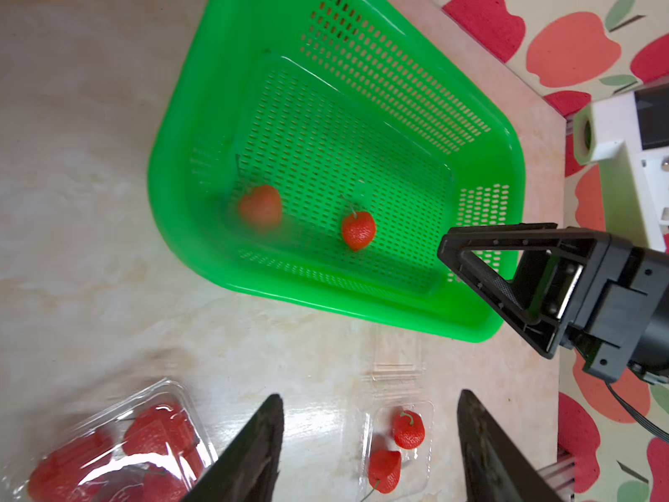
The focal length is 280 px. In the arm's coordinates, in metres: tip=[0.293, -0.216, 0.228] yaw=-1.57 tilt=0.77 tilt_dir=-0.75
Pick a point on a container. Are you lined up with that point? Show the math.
Container: at (139, 452)
Spot straight below the gripper: (247, 316)
Gap right in the image ≈ -0.077 m
Gap up in the image ≈ -0.080 m
Image right, in the arm's axes = (cos(yaw), sin(yaw)) = (cos(-1.57), sin(-1.57)) = (0.001, -1.000)
Image up, in the arm's axes = (-sin(yaw), cos(yaw)) = (1.000, 0.001)
Move = gap right * image right + gap up * image up = -0.077 * (0.001, -1.000) + (-0.080) * (1.000, 0.001) = (-0.080, 0.077) m
Target = tip + move = (0.293, -0.216) + (-0.080, 0.077) = (0.213, -0.139) m
Distance to move = sqrt((-0.080)^2 + 0.077^2) = 0.111 m
Lined up (within 0.02 m)? 0.111 >= 0.02, so no
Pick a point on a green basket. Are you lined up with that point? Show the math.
Green basket: at (323, 105)
Spot straight below the gripper: (247, 316)
Gap right in the image ≈ 0.073 m
Gap up in the image ≈ 0.215 m
Image right, in the arm's axes = (cos(yaw), sin(yaw)) = (cos(-1.57), sin(-1.57)) = (0.001, -1.000)
Image up, in the arm's axes = (-sin(yaw), cos(yaw)) = (1.000, 0.001)
Move = gap right * image right + gap up * image up = 0.073 * (0.001, -1.000) + 0.215 * (1.000, 0.001) = (0.215, -0.073) m
Target = tip + move = (0.293, -0.216) + (0.215, -0.073) = (0.508, -0.289) m
Distance to move = sqrt(0.215^2 + (-0.073)^2) = 0.227 m
Lined up (within 0.02 m)? 0.227 >= 0.02, so no
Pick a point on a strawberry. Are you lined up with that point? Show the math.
Strawberry: at (409, 427)
Spot straight below the gripper: (247, 316)
Gap right in the image ≈ 0.179 m
Gap up in the image ≈ -0.137 m
Image right, in the arm's axes = (cos(yaw), sin(yaw)) = (cos(-1.57), sin(-1.57)) = (0.001, -1.000)
Image up, in the arm's axes = (-sin(yaw), cos(yaw)) = (1.000, 0.001)
Move = gap right * image right + gap up * image up = 0.179 * (0.001, -1.000) + (-0.137) * (1.000, 0.001) = (-0.137, -0.179) m
Target = tip + move = (0.293, -0.216) + (-0.137, -0.179) = (0.156, -0.395) m
Distance to move = sqrt((-0.137)^2 + (-0.179)^2) = 0.225 m
Lined up (within 0.02 m)? 0.225 >= 0.02, so no
